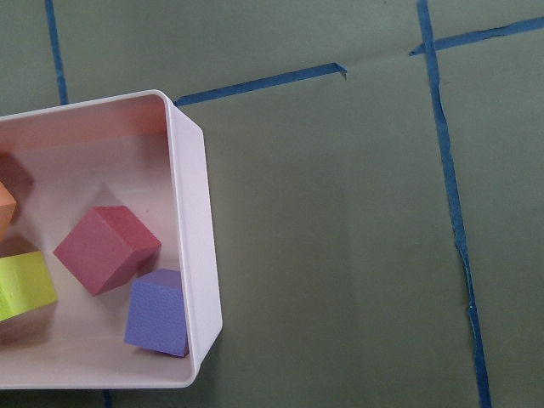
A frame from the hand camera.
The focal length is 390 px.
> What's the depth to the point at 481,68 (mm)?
371 mm
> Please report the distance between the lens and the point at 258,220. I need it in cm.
41.0 cm
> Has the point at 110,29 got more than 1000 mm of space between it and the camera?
No
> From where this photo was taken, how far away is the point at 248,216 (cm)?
41.2 cm
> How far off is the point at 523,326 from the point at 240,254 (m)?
0.280 m
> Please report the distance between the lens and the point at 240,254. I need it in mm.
414 mm
